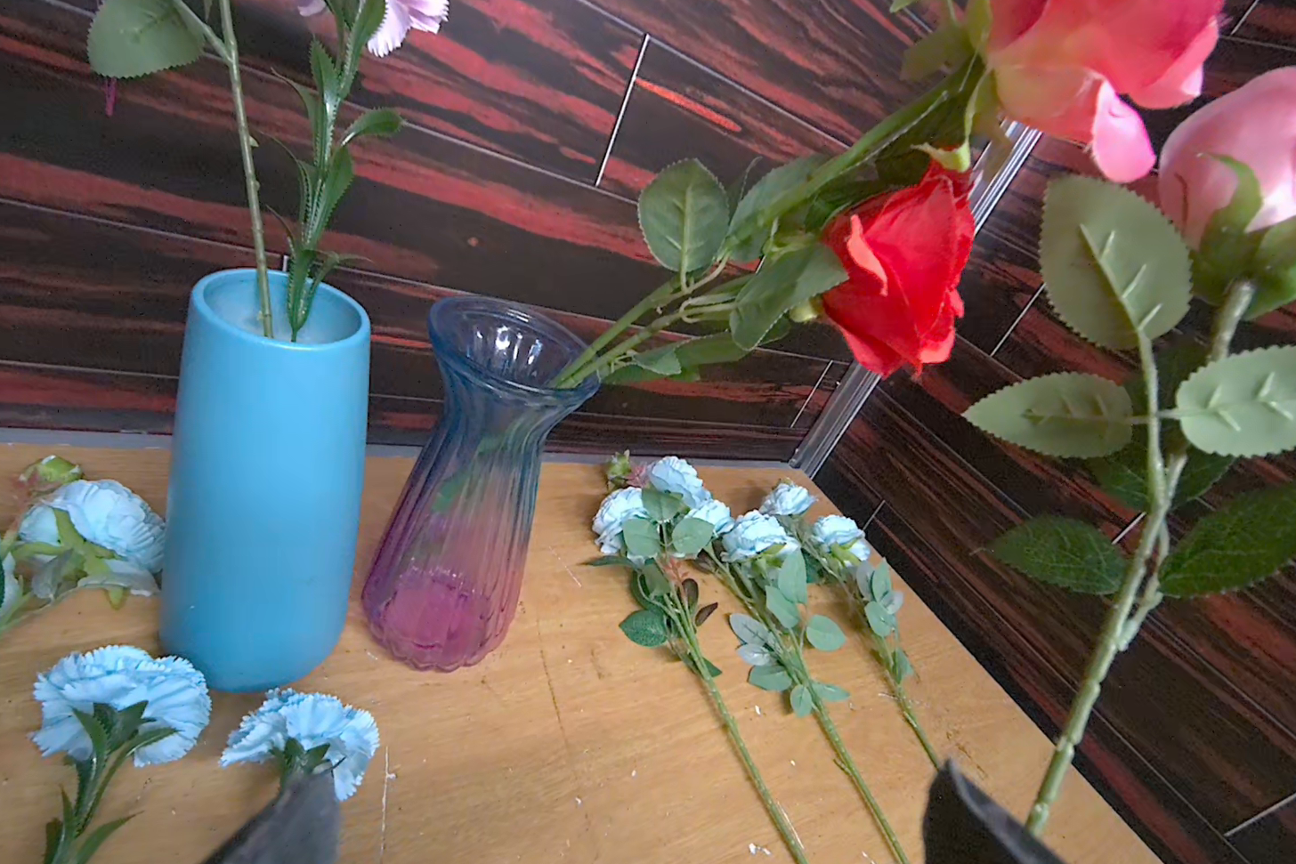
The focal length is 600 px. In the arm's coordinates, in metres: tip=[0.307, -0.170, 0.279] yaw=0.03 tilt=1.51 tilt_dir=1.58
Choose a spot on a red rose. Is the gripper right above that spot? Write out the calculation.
Red rose: pixel (901, 241)
Where the gripper would land: below the image
Error right in the image ~ 0.069 m
Error up in the image ~ 0.149 m
Image right, in the arm's axes = (cos(yaw), sin(yaw)) = (cos(0.03), sin(0.03)) = (1.000, 0.030)
Image up, in the arm's axes = (-sin(yaw), cos(yaw)) = (-0.030, 1.000)
Move = error right * image right + error up * image up = 0.069 * (1.000, 0.030) + 0.149 * (-0.030, 1.000) = (0.065, 0.151) m
Goal = tip + move = (0.307, -0.170) + (0.065, 0.151) = (0.372, -0.019) m
Distance to move = sqrt(0.065**2 + 0.151**2) = 0.164 m
Lined up (within 0.02 m)? 0.164 >= 0.02, so no
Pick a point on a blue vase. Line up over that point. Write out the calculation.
Blue vase: pixel (266, 474)
Where the gripper would land: below the image
Error right in the image ~ -0.130 m
Error up in the image ~ 0.178 m
Image right, in the arm's axes = (cos(yaw), sin(yaw)) = (cos(0.03), sin(0.03)) = (1.000, 0.030)
Image up, in the arm's axes = (-sin(yaw), cos(yaw)) = (-0.030, 1.000)
Move = error right * image right + error up * image up = -0.130 * (1.000, 0.030) + 0.178 * (-0.030, 1.000) = (-0.135, 0.174) m
Goal = tip + move = (0.307, -0.170) + (-0.135, 0.174) = (0.172, 0.004) m
Distance to move = sqrt((-0.135)**2 + 0.174**2) = 0.220 m
Lined up before moving (within 0.02 m)? 0.220 >= 0.02, so no
